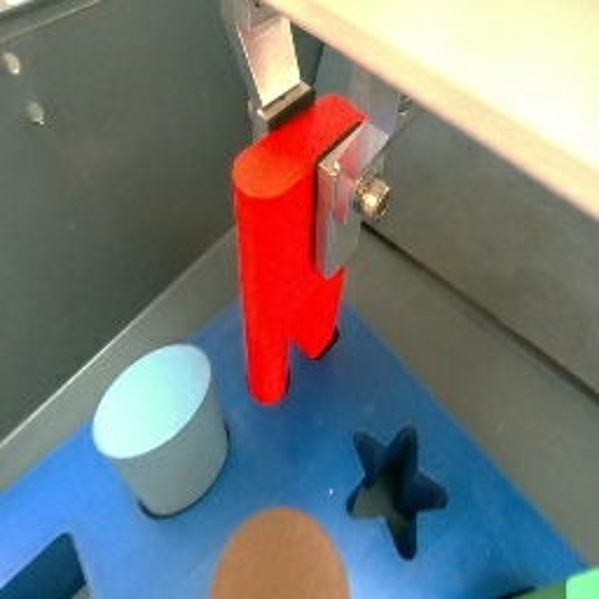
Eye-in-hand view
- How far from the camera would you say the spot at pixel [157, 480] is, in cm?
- Approx. 13.4 centimetres.
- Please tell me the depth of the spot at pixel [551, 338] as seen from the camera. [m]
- Approx. 0.250 metres.
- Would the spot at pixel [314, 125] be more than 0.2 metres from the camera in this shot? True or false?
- False.
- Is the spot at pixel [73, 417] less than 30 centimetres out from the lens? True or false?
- True.
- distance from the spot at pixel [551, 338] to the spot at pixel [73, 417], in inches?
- Approx. 12.7 inches.
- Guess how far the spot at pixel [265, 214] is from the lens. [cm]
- Approx. 11.5 centimetres.
